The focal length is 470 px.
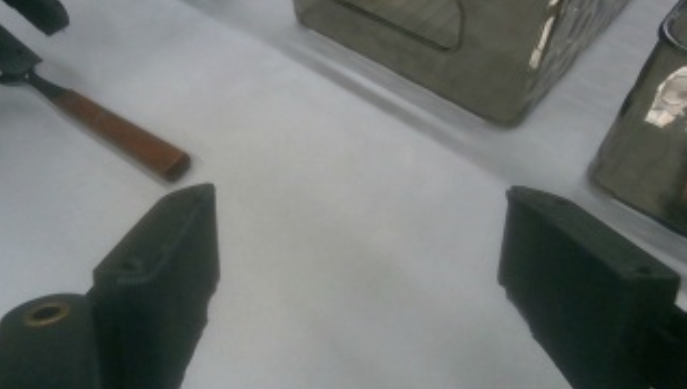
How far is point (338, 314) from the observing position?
0.608ft

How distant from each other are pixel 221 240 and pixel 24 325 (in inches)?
5.83

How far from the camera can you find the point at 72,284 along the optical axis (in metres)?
0.200

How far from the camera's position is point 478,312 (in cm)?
18.3

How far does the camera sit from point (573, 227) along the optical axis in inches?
3.27

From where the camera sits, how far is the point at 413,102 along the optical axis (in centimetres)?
24.4

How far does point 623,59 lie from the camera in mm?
249

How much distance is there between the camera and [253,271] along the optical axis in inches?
7.79

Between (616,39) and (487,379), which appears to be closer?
(487,379)

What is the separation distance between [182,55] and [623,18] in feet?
0.832

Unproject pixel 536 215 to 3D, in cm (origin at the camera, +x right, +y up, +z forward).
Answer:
(3.6, -0.4, 8.9)

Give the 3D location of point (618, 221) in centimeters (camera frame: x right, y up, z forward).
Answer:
(11.3, -1.1, 19.9)

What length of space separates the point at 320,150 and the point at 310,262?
0.198 feet

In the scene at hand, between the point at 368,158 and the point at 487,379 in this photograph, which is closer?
the point at 487,379

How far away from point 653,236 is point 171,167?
0.690ft

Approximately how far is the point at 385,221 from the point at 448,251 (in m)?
0.029

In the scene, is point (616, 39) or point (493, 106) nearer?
point (493, 106)

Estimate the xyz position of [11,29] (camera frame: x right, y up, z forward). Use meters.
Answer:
(-0.230, 0.115, 0.308)

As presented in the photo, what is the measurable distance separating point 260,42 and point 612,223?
20.8 cm

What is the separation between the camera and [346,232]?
8.07 inches

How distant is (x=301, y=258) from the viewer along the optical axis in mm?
200

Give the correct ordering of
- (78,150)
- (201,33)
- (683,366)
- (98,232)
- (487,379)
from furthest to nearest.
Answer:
1. (201,33)
2. (78,150)
3. (98,232)
4. (487,379)
5. (683,366)

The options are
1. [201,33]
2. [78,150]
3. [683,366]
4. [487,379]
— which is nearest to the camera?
[683,366]
